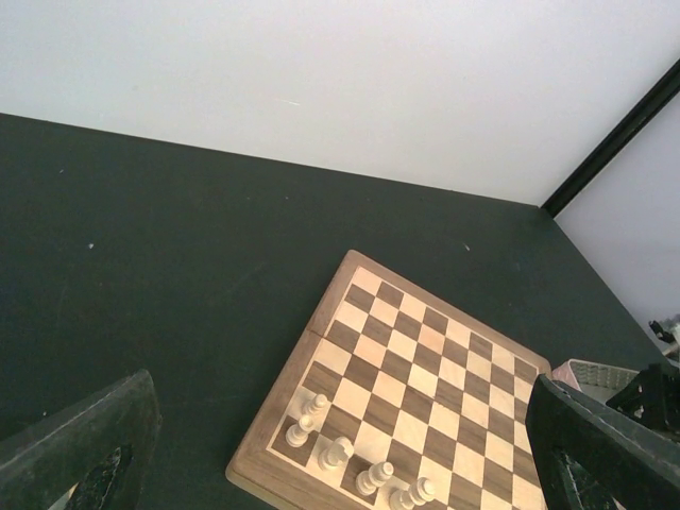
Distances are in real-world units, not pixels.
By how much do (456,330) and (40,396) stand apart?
39.6cm

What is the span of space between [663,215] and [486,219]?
320 millimetres

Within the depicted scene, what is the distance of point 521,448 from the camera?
40.2 centimetres

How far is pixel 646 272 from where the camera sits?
2.495ft

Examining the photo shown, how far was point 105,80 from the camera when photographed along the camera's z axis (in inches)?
19.93

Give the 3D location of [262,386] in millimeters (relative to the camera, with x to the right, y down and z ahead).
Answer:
(-70, 113, 369)

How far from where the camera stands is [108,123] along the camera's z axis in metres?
0.55

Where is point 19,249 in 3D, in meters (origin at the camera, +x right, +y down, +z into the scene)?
(-0.288, -0.008, 0.369)

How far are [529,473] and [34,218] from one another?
52.9 centimetres

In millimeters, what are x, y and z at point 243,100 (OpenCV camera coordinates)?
(-135, -218, 573)

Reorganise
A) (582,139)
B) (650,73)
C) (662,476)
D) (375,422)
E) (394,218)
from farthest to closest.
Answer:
(582,139), (650,73), (394,218), (375,422), (662,476)

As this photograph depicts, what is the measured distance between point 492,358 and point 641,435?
436mm

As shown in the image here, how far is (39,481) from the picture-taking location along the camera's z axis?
2.40 inches

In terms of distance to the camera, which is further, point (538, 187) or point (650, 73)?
point (538, 187)

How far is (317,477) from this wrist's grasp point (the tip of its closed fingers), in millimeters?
253

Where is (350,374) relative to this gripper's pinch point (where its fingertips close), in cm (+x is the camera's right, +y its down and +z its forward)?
(0.7, 7.3, 28.7)

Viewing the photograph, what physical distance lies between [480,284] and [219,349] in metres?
0.39

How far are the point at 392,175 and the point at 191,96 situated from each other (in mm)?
362

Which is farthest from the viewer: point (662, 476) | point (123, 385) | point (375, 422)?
point (375, 422)

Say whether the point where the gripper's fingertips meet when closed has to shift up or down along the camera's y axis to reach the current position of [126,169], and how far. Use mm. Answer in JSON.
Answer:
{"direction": "up", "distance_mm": 138}

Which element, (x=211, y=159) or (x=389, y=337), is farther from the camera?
(x=211, y=159)

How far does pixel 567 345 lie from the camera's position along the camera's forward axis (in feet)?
1.93

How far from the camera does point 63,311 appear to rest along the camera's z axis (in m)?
0.34

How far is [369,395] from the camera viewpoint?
1.234 ft

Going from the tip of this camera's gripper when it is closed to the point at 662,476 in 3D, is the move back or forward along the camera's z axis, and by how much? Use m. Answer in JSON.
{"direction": "back", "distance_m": 0.039}

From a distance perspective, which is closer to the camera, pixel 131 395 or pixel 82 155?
pixel 131 395

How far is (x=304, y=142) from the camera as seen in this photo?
25.67 inches
